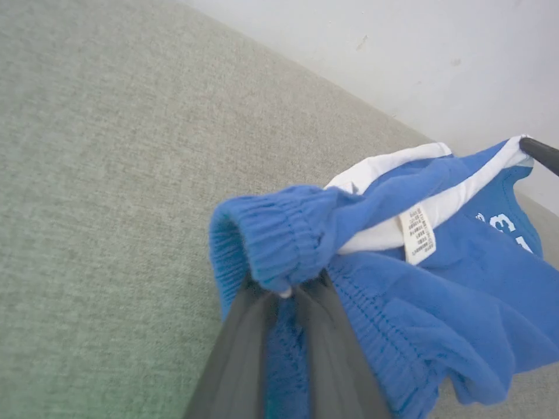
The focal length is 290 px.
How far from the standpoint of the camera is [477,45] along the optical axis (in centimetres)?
33.8

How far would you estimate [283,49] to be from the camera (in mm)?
373

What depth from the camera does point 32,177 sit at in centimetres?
10.8

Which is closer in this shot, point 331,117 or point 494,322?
point 494,322

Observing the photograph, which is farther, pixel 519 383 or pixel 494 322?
pixel 519 383

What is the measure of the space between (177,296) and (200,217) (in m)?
0.035

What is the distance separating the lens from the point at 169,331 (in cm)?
10.5

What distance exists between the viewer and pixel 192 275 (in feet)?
0.381

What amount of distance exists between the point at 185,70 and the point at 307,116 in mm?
85

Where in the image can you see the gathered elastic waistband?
[275,233]

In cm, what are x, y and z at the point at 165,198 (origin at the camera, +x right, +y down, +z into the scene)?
(-4.9, -0.5, 12.6)

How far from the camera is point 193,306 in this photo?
111mm

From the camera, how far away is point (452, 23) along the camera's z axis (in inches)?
12.58

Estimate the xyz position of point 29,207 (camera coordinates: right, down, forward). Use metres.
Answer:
(-0.089, -0.001, 0.104)

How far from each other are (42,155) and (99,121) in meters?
0.028

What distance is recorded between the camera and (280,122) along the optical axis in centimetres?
18.5

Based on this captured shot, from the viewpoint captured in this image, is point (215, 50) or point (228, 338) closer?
point (228, 338)

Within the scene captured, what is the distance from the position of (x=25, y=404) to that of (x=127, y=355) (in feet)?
0.092
